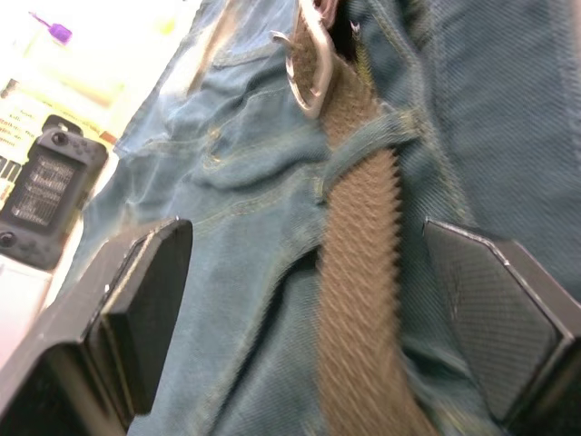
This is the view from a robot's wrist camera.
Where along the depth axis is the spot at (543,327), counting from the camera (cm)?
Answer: 6.0 centimetres
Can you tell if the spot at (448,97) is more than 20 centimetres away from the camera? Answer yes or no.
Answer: no
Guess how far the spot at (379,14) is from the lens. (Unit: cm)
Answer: 13.2 centimetres
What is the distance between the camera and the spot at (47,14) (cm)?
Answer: 55.6 centimetres
